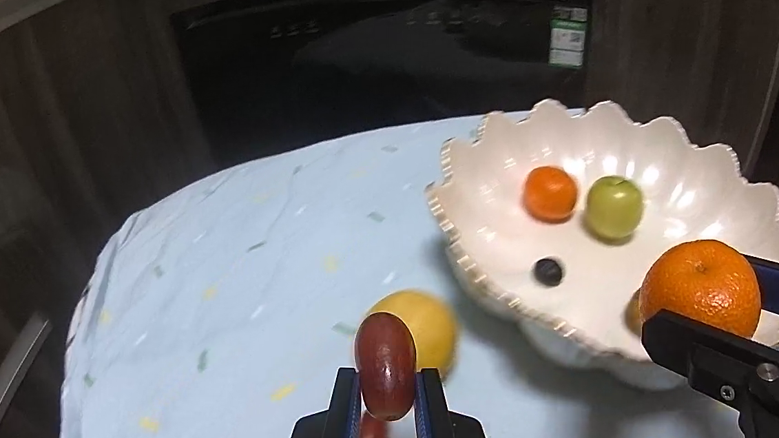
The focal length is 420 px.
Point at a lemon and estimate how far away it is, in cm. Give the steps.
Position in the image: (427, 329)
Endpoints: (393, 293), (454, 362)
Apparent span = √((454 - 393)² + (362 - 293)²) = 92 px
Real span ≈ 4.9 cm
Distance = focal length · real span / apparent span = 420 · 4.9 / 92 = 22.4 cm
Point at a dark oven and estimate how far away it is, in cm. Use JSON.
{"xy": [379, 67], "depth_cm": 52.5}
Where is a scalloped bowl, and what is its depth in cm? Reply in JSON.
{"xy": [702, 191], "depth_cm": 28.8}
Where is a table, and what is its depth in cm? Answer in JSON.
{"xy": [227, 246], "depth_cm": 34.0}
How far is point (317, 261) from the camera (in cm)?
31.9
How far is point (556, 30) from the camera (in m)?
0.437
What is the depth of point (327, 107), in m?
0.581
